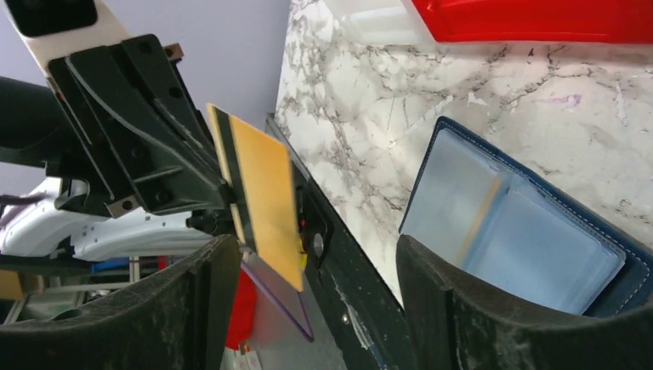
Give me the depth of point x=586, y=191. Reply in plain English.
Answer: The estimated depth of point x=586, y=191 from the camera is 6.7 inches.
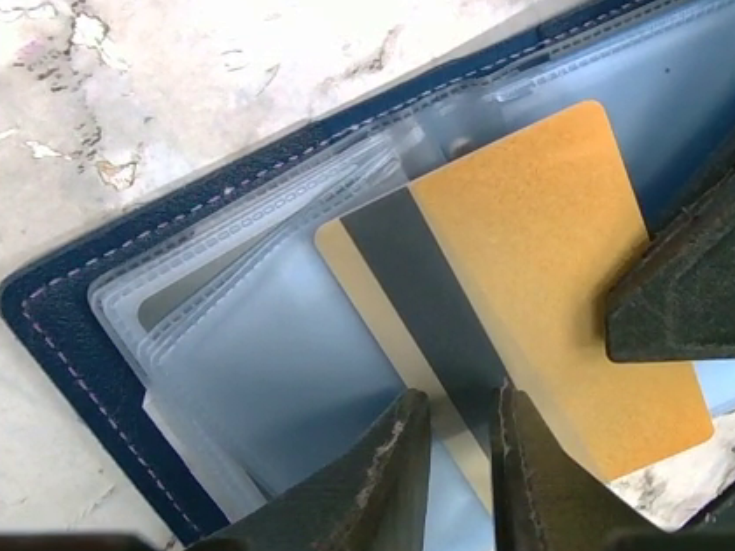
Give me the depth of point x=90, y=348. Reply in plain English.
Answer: The estimated depth of point x=90, y=348 from the camera is 5.2 inches.
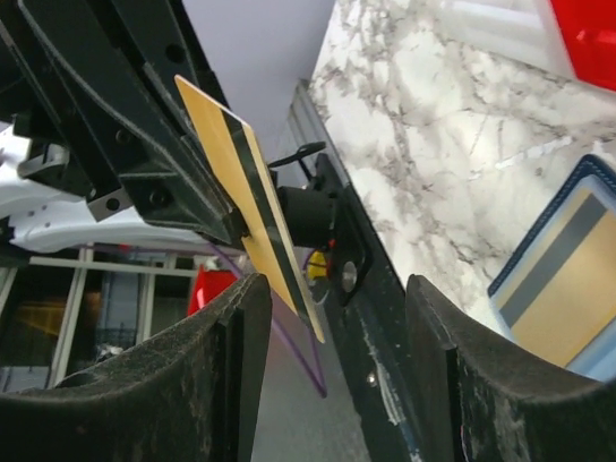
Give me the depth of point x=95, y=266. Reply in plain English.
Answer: The estimated depth of point x=95, y=266 from the camera is 109.4 inches.
